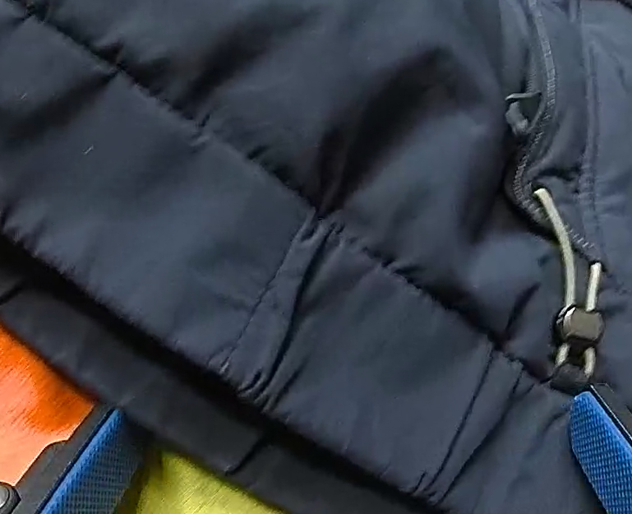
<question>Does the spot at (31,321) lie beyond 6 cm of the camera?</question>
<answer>Yes</answer>
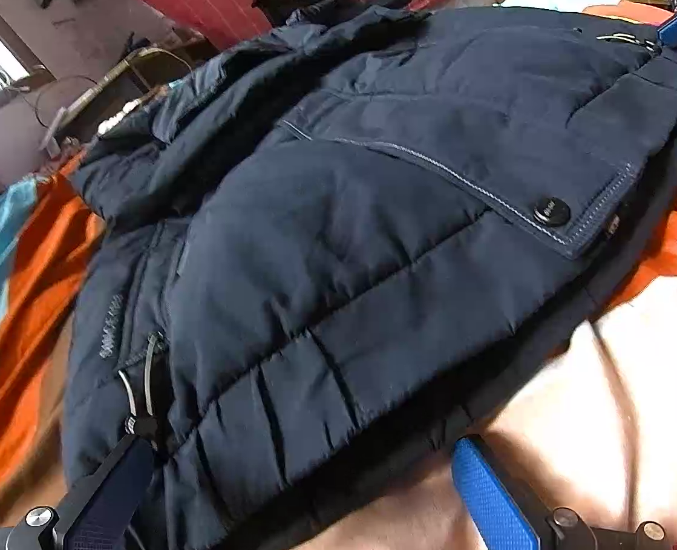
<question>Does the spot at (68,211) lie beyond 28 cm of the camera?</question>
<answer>Yes</answer>
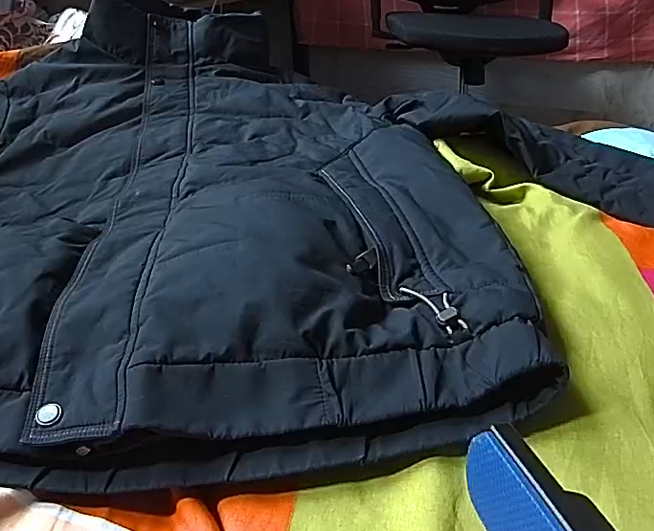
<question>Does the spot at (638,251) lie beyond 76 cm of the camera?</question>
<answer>No</answer>
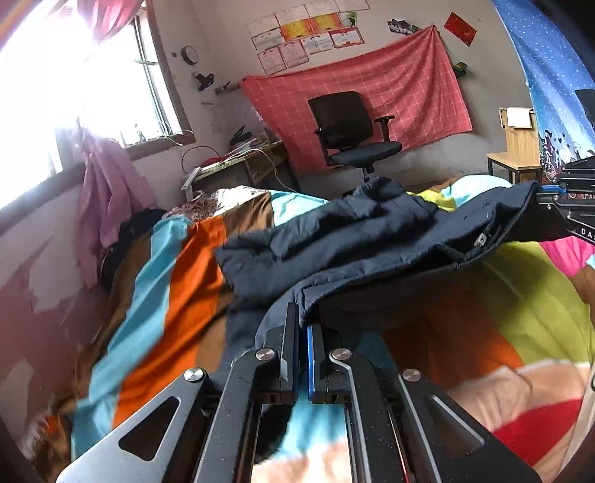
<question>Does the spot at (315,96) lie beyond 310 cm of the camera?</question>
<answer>No</answer>
